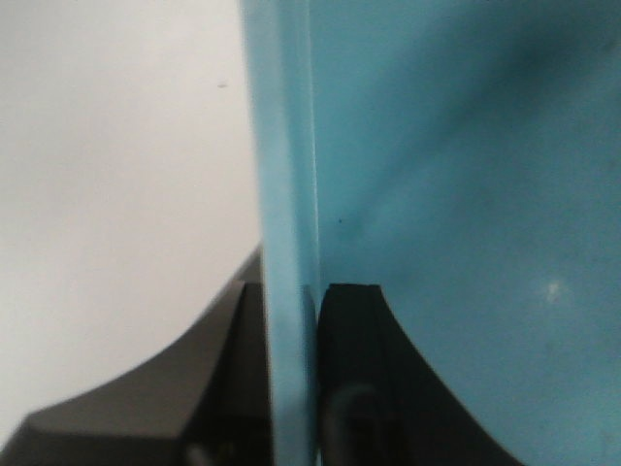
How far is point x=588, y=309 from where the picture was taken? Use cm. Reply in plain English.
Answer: The distance between the lens and point x=588, y=309 is 17.5cm.
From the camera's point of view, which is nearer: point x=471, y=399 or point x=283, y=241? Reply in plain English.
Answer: Checking point x=471, y=399 against point x=283, y=241, the one with less depth is point x=283, y=241.
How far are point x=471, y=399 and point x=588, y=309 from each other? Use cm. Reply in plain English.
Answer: The segment joining point x=471, y=399 and point x=588, y=309 has a length of 5.4cm.
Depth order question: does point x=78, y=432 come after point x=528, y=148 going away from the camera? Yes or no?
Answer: No
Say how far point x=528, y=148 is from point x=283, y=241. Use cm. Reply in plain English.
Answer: The straight-line distance between point x=528, y=148 and point x=283, y=241 is 11.0cm.
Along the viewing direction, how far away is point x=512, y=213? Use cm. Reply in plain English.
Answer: The estimated depth of point x=512, y=213 from the camera is 17.3cm.
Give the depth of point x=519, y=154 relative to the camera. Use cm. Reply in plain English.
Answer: The camera depth at point x=519, y=154 is 17.0cm.
